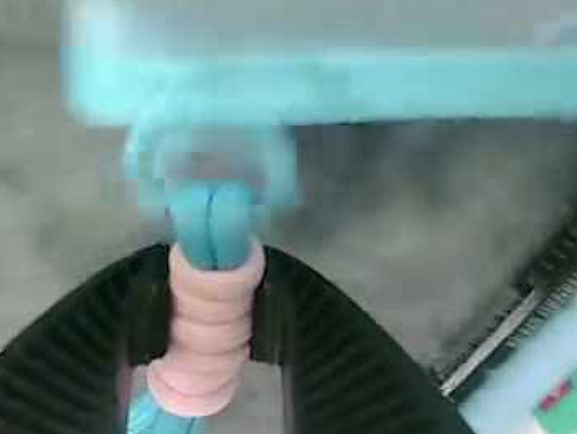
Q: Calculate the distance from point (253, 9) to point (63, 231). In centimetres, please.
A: 6.5 centimetres
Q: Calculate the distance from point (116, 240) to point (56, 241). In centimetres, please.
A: 1.3 centimetres
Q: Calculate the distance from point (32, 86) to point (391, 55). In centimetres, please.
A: 7.3 centimetres
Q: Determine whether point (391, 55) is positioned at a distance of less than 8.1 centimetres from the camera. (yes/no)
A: No
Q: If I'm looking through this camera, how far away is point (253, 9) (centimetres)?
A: 14.2 centimetres
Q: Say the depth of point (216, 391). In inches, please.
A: 5.3 inches
